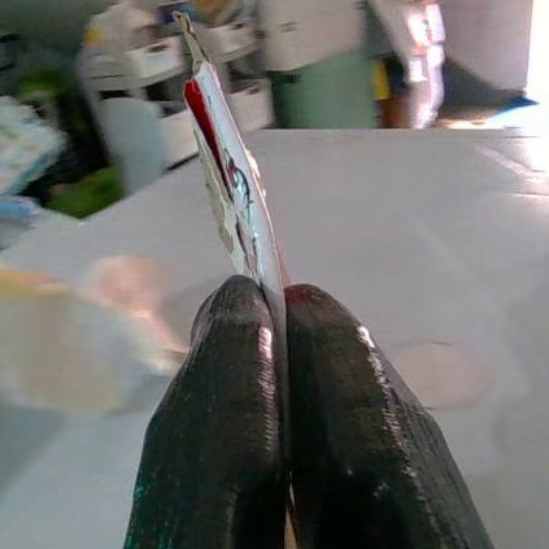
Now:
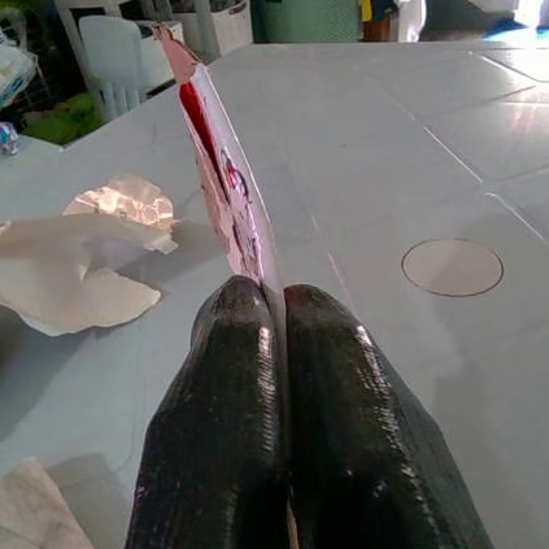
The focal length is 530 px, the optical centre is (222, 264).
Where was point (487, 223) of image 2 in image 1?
[478, 324]
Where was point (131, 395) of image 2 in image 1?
[87, 511]
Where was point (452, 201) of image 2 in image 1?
[442, 298]
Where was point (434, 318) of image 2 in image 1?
hidden
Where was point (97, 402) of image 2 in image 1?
[51, 519]
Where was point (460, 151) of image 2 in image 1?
[454, 242]
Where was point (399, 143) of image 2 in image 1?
[392, 233]
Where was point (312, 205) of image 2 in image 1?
hidden
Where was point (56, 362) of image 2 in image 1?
[17, 468]
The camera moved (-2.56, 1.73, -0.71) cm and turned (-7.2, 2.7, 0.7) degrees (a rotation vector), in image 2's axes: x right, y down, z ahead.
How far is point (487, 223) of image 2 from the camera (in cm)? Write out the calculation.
Same point in image 1: (478, 324)
Lens distortion: small
With the camera's turn undone = (478, 324) rotated by (7.2, -2.7, -0.7) degrees = (447, 254)
Parallax in x = 447 - 487 = -40 px
Pixels from centre = 447 - 222 = 225 px
Depth = (focal length * move right - pixels from centre * move ahead) / parallax = (530 * (-2.56) - 225 * (-0.71)) / (-40) = (-1356.8 - (-159.75)) / (-40) = -1197.05 / (-40) = 29.9 cm
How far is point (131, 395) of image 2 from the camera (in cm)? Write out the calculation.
Same point in image 1: (87, 511)
Lens distortion: small
With the camera's turn undone = (87, 511) rotated by (7.2, -2.7, -0.7) degrees = (70, 438)
Parallax in x = 70 - 131 = -61 px
Pixels from centre = 70 - 222 = -152 px
Depth = (focal length * move right - pixels from centre * move ahead) / parallax = (530 * (-2.56) - (-152) * (-0.71)) / (-61) = (-1356.8 - 107.92) / (-61) = -1464.72 / (-61) = 24.0 cm
